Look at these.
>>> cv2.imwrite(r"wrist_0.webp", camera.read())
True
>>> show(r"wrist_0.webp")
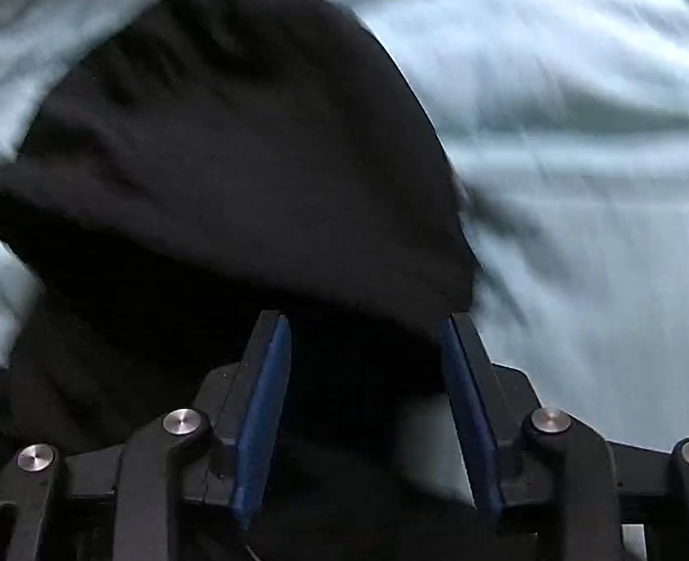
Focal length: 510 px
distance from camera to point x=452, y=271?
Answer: Its depth is about 18.5 centimeters.
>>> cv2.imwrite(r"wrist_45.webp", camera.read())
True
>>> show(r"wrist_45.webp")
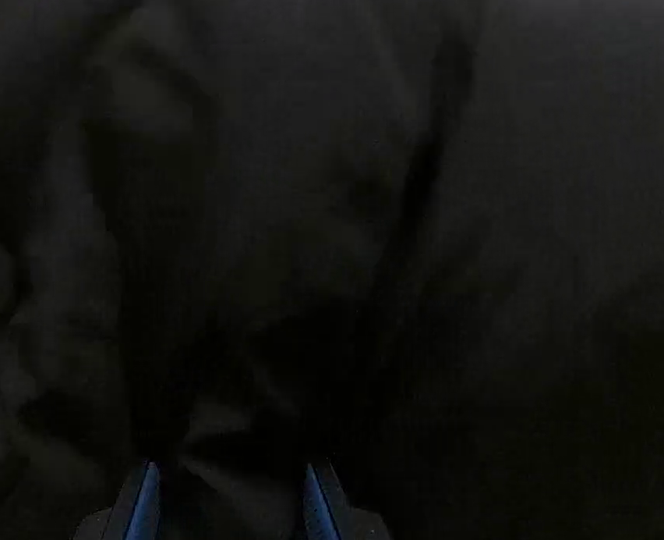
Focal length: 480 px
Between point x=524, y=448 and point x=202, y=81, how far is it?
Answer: Around 13.7 centimeters, point to point.
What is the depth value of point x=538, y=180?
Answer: Around 13.3 centimeters.
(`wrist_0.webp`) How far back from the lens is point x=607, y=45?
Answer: The depth is 20.6 centimeters.
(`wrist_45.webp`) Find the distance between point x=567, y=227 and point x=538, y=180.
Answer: Roughly 1.6 centimeters in a straight line.
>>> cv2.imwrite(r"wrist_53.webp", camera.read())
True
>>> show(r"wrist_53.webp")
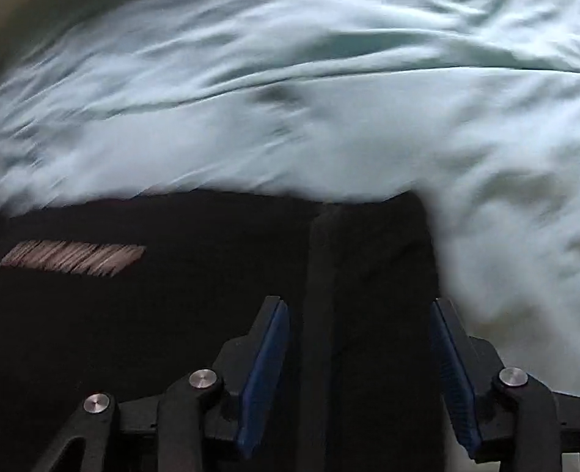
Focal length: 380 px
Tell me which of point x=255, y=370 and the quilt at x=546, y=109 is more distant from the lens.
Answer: The quilt at x=546, y=109 is the farther one.
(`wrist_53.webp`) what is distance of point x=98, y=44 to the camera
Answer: It's about 48.8 centimeters away.
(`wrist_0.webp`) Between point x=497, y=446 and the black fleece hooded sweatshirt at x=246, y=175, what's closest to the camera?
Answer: Point x=497, y=446 is closest.
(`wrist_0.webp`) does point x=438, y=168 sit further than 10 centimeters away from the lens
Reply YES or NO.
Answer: YES
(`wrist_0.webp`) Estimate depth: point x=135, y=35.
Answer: Approximately 23.0 centimeters.
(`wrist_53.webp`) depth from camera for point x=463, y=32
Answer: 28.8 centimeters or so.
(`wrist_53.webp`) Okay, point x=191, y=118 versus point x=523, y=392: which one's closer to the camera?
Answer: It's point x=523, y=392.
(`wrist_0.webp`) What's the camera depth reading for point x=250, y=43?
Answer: Its depth is about 21.8 centimeters.
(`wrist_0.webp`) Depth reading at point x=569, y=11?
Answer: About 21.8 centimeters.
